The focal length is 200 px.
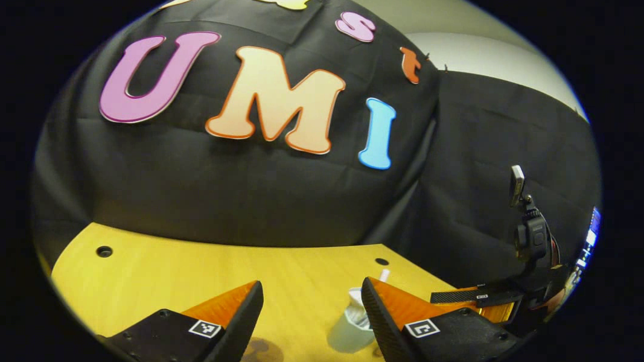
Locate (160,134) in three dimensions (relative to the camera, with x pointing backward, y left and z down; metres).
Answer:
(-0.323, 0.375, -0.139)

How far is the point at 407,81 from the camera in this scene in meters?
0.68

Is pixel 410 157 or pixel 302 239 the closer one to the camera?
pixel 302 239

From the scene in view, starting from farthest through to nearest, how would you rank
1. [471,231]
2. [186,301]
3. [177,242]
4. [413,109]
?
[413,109] → [471,231] → [177,242] → [186,301]

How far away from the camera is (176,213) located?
0.39 m

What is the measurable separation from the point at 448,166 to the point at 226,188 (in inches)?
32.84

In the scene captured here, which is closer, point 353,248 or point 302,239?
point 302,239

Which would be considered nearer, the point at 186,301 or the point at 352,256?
the point at 186,301

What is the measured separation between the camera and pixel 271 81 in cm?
42.8

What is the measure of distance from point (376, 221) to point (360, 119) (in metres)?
0.46

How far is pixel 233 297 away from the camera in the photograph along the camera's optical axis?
0.09 m

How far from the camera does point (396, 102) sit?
67.1 cm

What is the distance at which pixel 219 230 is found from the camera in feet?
1.52

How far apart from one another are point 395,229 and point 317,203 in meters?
0.43

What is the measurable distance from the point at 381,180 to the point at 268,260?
49.8 cm

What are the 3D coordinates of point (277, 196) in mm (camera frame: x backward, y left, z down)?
(-523, 122, 47)

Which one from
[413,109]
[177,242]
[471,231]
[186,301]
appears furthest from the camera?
[413,109]

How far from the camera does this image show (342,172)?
606mm

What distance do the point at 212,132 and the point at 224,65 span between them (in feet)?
0.67

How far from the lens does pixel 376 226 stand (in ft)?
2.49

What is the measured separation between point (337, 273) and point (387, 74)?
82.1cm

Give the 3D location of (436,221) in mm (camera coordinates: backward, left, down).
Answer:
(-712, -495, 186)

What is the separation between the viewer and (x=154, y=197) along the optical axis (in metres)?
0.35
